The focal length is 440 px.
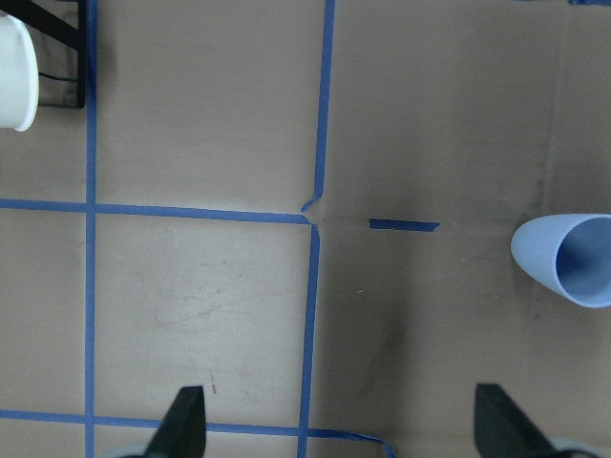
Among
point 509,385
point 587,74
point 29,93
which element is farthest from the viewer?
point 509,385

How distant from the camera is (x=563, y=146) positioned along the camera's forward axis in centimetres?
45.8

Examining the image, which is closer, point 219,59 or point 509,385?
point 219,59

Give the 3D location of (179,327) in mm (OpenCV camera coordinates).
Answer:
(-142, 108, 482)

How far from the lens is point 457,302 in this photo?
0.48 metres

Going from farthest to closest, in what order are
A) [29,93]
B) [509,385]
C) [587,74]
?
[509,385] > [587,74] > [29,93]

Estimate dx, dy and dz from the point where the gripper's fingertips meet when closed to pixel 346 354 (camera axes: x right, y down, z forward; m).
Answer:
(0.028, 0.080, 0.323)

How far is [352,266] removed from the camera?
1.553ft

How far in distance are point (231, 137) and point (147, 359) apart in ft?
0.85

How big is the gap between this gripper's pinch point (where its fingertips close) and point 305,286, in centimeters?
31.6

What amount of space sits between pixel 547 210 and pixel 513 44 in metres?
0.17

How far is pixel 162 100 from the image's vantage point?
45.5cm

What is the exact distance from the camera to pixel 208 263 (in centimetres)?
47.4

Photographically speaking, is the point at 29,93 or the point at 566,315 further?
the point at 566,315

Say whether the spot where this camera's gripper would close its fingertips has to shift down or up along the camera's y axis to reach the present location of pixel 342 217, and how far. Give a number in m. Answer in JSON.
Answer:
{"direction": "up", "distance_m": 0.071}

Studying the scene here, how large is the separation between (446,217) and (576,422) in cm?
27.6

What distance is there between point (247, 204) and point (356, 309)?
163 mm

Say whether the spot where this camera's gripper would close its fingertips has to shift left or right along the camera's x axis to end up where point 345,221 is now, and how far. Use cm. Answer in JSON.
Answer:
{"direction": "right", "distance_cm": 2.6}

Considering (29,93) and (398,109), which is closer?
(29,93)

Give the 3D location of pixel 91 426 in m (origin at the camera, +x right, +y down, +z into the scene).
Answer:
(-0.246, 0.223, 0.495)

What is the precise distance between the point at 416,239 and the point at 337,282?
9.6cm

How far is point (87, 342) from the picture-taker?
19.04 inches

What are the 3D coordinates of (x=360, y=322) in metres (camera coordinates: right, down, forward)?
(0.055, 0.103, 0.480)

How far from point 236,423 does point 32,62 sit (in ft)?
1.32

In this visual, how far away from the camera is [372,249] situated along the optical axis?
471mm

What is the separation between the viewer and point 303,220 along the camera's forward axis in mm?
468

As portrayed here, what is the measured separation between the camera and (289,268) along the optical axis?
1.555 ft
